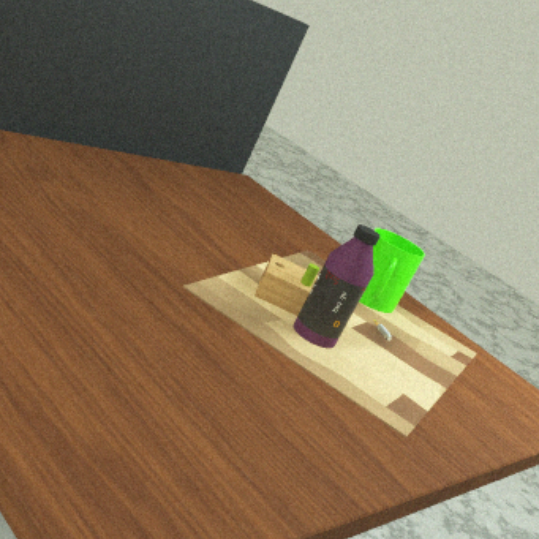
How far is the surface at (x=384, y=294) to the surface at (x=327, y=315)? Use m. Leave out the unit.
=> 0.248
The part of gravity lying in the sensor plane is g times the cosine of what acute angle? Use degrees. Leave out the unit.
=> 19
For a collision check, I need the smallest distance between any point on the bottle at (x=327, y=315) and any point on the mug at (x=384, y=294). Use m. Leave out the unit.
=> 0.156
